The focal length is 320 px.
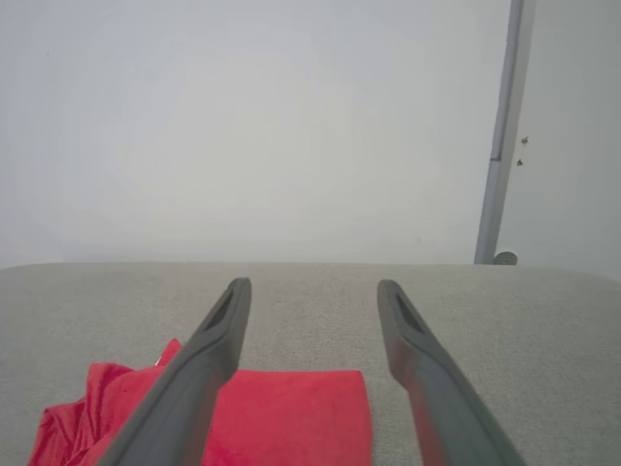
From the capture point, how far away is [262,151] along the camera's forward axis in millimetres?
572

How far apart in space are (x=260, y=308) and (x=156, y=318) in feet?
0.408

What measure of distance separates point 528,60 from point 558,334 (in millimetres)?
400

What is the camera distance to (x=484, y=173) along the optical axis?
542 millimetres

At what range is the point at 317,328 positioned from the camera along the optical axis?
331mm

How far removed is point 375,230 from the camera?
61.4 centimetres

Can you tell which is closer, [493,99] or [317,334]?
[317,334]

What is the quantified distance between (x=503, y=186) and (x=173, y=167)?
1.994 ft

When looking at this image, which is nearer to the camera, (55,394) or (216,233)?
(55,394)

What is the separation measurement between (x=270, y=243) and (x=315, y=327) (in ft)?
1.134

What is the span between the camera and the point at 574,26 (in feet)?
1.417

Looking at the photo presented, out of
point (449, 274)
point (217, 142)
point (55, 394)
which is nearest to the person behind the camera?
point (55, 394)

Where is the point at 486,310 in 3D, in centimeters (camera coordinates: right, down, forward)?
(18.6, 8.2, 33.6)

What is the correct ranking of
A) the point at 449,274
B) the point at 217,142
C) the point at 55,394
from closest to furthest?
the point at 55,394, the point at 449,274, the point at 217,142

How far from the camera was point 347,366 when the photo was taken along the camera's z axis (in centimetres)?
28.3

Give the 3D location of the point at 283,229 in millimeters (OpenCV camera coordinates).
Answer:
(-55, -6, 639)

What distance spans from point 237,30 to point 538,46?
1.490ft

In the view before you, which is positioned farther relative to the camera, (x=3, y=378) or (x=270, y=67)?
(x=270, y=67)

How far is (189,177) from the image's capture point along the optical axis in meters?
0.609

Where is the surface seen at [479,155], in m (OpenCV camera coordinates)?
(0.283, -0.130, 0.529)

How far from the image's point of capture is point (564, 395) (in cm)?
23.8

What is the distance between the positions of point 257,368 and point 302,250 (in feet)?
1.236

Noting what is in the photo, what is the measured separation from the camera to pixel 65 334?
0.366 m
